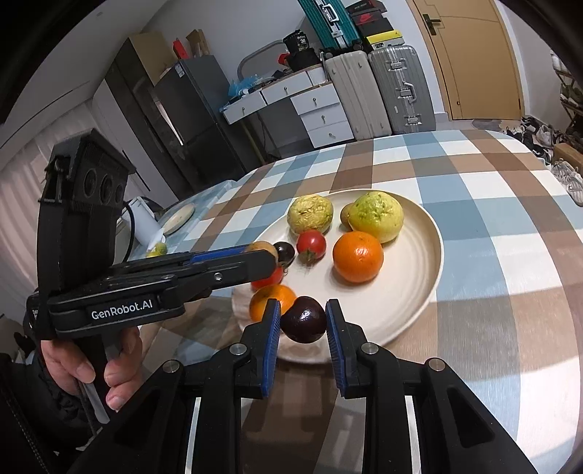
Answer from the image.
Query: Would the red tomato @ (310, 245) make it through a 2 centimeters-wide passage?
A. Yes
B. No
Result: B. No
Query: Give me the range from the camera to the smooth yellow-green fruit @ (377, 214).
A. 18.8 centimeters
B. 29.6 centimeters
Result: A. 18.8 centimeters
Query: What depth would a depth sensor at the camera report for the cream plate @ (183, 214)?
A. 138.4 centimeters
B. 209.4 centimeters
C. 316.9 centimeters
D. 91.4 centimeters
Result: D. 91.4 centimeters
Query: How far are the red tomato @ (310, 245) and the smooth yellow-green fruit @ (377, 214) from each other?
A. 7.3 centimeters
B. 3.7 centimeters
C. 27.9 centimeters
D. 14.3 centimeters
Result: A. 7.3 centimeters
